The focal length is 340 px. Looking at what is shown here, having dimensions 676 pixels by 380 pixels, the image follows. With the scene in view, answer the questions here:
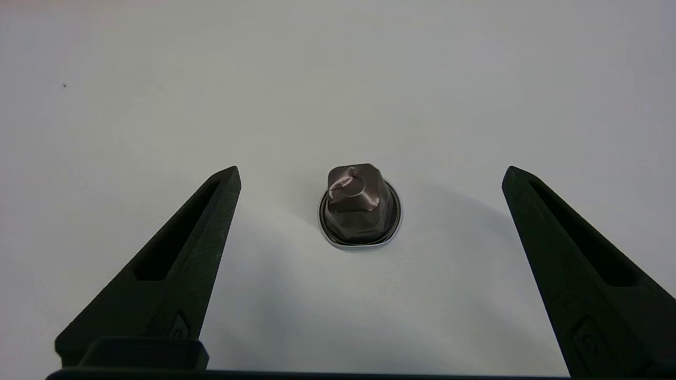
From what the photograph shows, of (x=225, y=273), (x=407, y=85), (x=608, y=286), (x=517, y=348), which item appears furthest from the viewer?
(x=407, y=85)

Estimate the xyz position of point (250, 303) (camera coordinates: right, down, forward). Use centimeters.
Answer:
(-3.6, 4.5, 13.7)

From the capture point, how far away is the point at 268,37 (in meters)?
0.211

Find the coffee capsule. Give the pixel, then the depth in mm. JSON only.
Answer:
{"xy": [360, 206], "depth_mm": 121}

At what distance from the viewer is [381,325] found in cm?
12.7

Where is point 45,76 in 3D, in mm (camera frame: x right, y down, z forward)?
(-187, -74, 217)

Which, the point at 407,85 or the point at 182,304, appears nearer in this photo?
the point at 182,304

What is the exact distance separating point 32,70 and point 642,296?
31.9cm

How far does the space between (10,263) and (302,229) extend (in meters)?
0.137

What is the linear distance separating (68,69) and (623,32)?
1.077ft

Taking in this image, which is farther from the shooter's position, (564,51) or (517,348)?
(564,51)

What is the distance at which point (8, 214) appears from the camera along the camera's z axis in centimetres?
16.9

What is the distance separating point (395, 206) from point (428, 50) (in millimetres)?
101

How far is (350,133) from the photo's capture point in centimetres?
16.9

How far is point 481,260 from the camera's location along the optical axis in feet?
0.439

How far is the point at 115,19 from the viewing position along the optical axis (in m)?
0.238

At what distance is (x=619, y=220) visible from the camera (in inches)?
5.35

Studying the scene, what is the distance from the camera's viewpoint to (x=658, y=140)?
150mm
